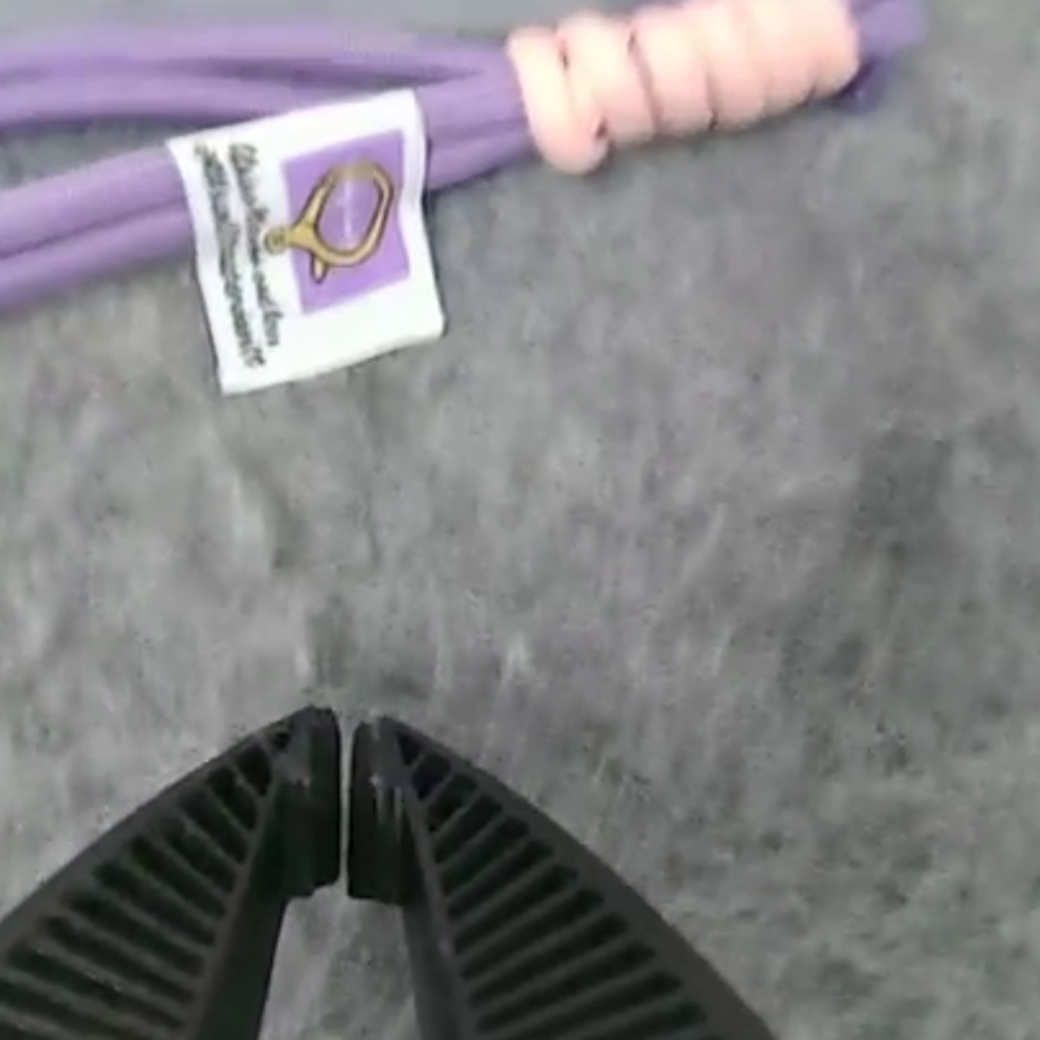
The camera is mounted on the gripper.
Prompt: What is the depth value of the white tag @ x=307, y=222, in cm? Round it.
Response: 14 cm.

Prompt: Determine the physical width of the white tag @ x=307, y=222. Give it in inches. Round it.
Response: 1 in.

